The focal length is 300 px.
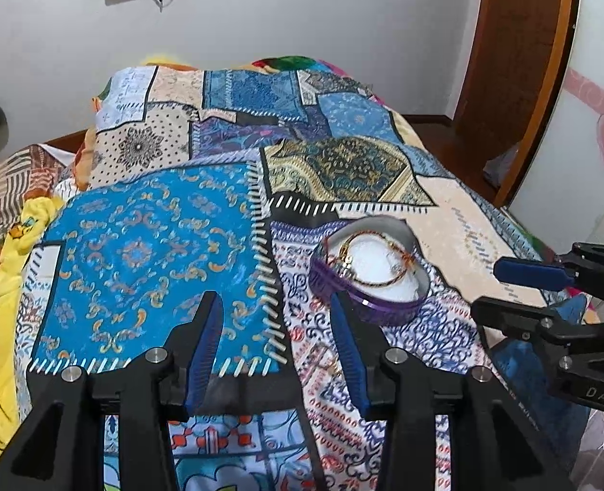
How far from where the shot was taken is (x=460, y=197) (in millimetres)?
409

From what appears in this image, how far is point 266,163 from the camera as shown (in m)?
0.35

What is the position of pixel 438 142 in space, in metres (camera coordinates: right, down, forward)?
(0.965, -0.695, 1.827)

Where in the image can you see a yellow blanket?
(0,314)

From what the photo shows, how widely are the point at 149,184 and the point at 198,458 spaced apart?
0.937 ft

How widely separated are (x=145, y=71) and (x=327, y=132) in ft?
1.61

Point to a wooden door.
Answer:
(513, 34)

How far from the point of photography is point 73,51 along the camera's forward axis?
82.2cm

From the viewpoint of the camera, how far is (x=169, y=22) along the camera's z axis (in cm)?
95.8

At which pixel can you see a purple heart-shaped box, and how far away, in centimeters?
(373, 294), 22.7 centimeters

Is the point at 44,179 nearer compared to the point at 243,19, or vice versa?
the point at 44,179

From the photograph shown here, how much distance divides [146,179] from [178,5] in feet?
3.96

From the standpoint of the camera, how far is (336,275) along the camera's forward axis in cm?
22.4

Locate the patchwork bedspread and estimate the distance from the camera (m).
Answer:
[142,251], 0.252 m

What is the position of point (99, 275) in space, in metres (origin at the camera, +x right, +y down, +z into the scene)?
(-0.184, 0.031, 0.225)

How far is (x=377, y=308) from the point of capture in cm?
21.7

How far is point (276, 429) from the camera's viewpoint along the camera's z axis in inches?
6.74

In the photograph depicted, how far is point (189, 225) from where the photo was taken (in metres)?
0.28

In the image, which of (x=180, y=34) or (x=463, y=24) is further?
(x=463, y=24)

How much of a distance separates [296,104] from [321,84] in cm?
10.6
